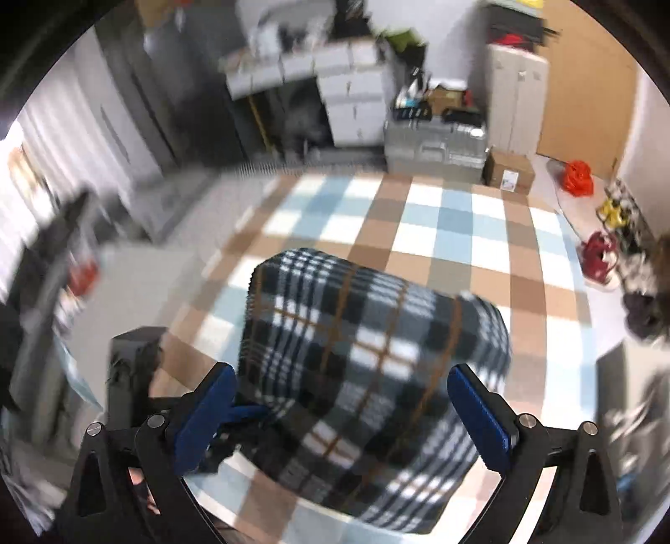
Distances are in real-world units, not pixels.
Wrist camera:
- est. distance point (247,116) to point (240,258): 51.3 in
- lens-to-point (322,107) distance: 48.2 in
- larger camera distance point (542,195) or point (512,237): point (542,195)
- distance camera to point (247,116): 48.7 in
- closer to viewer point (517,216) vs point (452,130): point (517,216)
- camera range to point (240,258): 18.4 in
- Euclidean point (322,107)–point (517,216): 50.5 in
